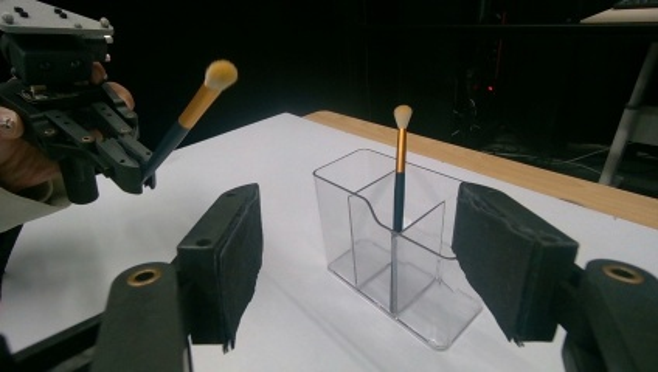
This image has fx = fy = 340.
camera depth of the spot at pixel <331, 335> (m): 0.256
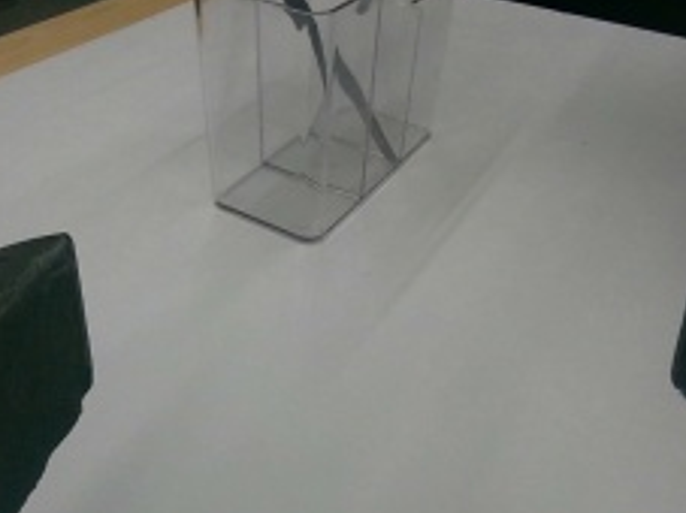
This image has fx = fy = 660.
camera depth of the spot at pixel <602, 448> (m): 0.216
